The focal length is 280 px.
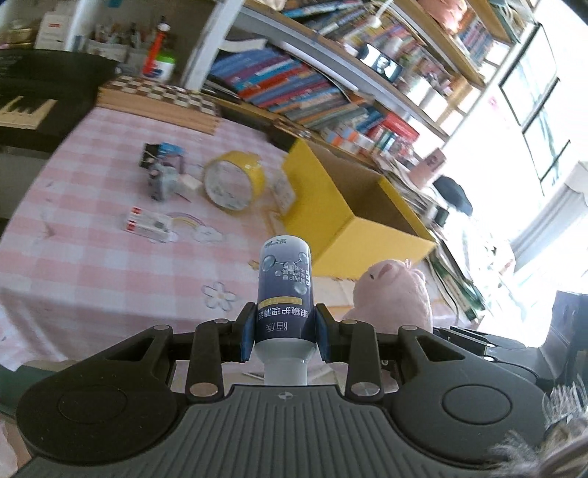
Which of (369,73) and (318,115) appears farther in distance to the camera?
(318,115)

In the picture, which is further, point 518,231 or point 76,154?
point 518,231

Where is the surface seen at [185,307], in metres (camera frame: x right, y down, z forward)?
(-0.101, 0.065, 0.264)

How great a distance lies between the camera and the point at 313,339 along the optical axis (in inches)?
4.93

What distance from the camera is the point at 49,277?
0.194 m

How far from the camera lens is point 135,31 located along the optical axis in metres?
0.550

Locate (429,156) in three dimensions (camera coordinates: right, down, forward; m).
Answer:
(0.518, -0.315, 0.846)

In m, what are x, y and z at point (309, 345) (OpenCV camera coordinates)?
(0.012, 0.048, 0.123)

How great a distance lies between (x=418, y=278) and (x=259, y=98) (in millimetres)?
740

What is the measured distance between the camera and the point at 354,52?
0.645 meters

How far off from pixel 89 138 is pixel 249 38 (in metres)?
0.492

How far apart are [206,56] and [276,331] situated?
2.232 ft

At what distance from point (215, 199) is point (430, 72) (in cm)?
87.6

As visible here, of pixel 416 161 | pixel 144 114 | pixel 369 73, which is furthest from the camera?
pixel 416 161

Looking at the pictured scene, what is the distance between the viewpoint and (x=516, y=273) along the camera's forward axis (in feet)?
8.874

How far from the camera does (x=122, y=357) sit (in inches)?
2.80

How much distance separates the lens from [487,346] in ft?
0.519

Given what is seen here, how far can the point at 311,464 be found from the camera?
3.8 centimetres

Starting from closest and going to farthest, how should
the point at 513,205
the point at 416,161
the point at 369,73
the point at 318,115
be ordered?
the point at 369,73
the point at 318,115
the point at 416,161
the point at 513,205

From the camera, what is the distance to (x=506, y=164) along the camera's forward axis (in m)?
1.555

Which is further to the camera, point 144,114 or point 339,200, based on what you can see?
point 144,114

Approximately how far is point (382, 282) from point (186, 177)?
30.3cm

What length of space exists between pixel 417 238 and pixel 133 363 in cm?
43.2
